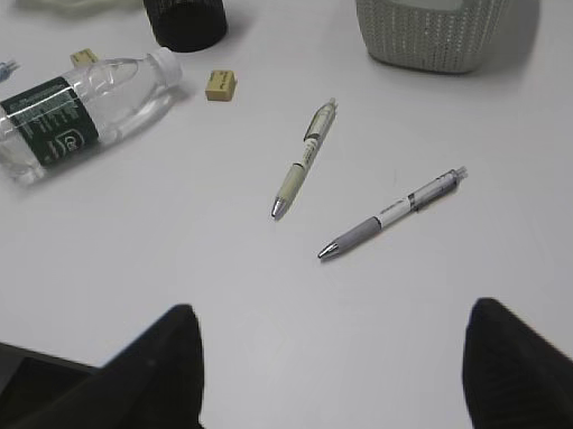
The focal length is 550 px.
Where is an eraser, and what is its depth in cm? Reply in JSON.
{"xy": [222, 81], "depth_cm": 51.5}
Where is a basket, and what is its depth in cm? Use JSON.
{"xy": [436, 26], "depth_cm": 47.8}
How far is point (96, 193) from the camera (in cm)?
44.9
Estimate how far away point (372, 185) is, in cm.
44.4
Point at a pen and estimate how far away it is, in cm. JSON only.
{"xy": [436, 188], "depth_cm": 42.9}
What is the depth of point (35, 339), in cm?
37.0
